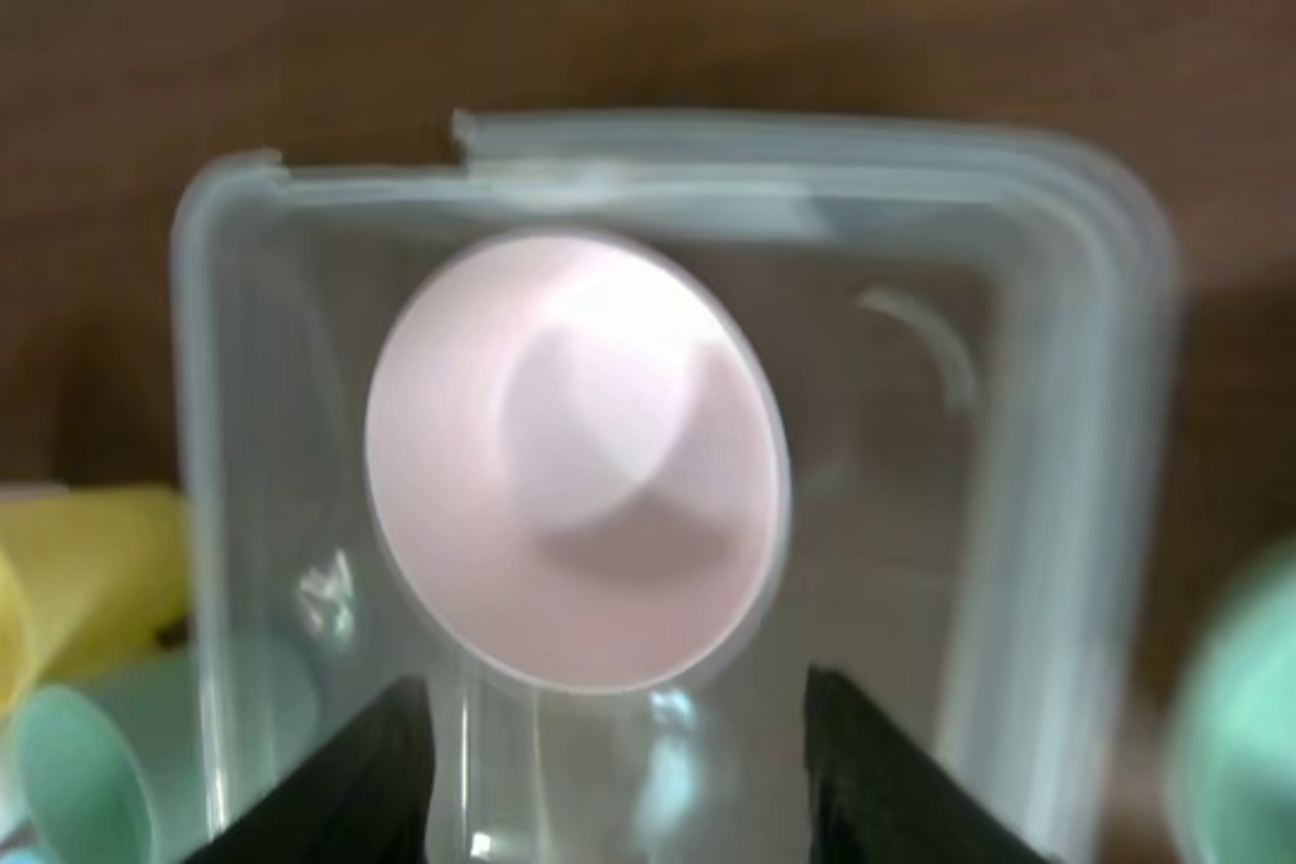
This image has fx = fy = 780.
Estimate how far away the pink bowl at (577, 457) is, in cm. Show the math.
Real size ~ 13.2 cm
Opposite edges: (578, 236), (578, 692)
Apparent size = 692 - 236 = 456 px
Depth = focal length * real size / apparent size = 780 * 13.2 / 456 = 22.6 cm
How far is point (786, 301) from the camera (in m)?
0.218
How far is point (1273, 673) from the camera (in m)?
0.177
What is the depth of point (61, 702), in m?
0.263
